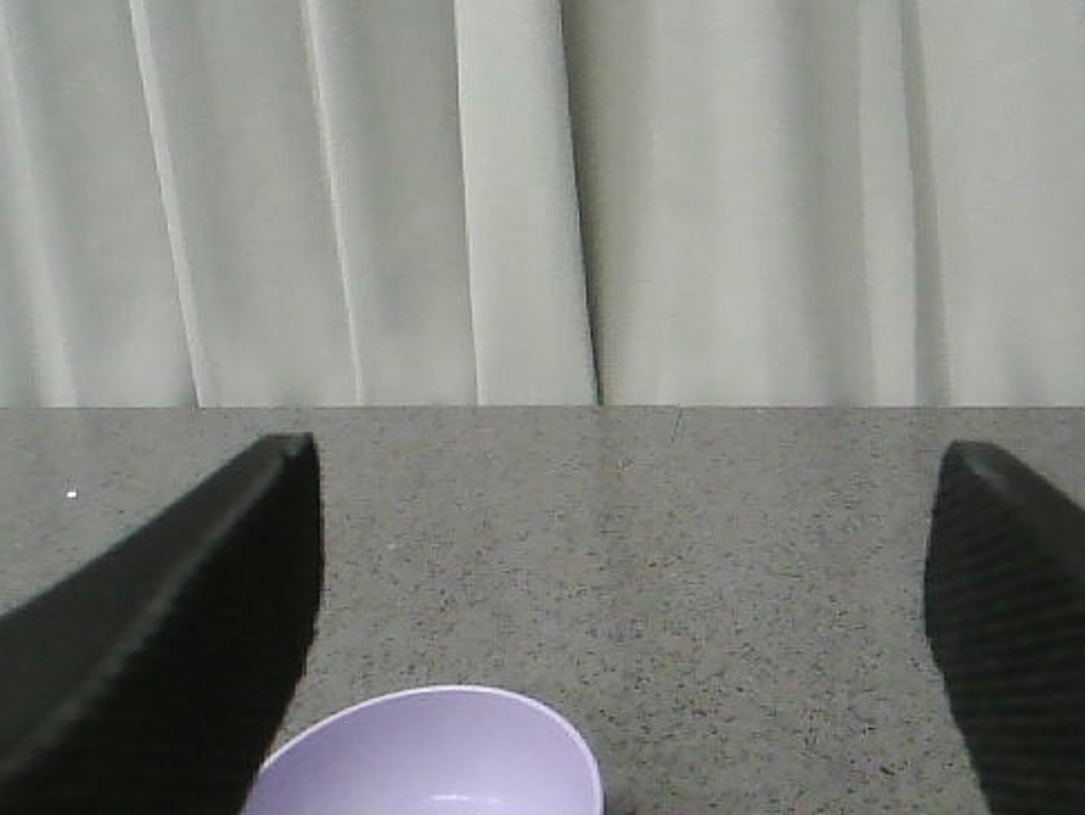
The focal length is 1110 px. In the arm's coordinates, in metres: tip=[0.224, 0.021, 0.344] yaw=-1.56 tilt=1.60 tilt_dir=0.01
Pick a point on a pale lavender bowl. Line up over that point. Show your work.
Pale lavender bowl: pixel (453, 748)
Going straight down, the gripper lands: below the image
Error right in the image ≈ -0.091 m
Error up in the image ≈ 0.249 m
Image right, in the arm's axes = (cos(yaw), sin(yaw)) = (cos(-1.56), sin(-1.56)) = (0.011, -1.000)
Image up, in the arm's axes = (-sin(yaw), cos(yaw)) = (1.000, 0.011)
Move = error right × image right + error up × image up = -0.091 × (0.011, -1.000) + 0.249 × (1.000, 0.011) = (0.248, 0.094) m
Goal = tip + move = (0.224, 0.021) + (0.248, 0.094) = (0.472, 0.115) m
Distance to move = √(0.248² + 0.094²) = 0.265 m
Lined up already (within 0.02 m)? 0.265 ≥ 0.02, so no
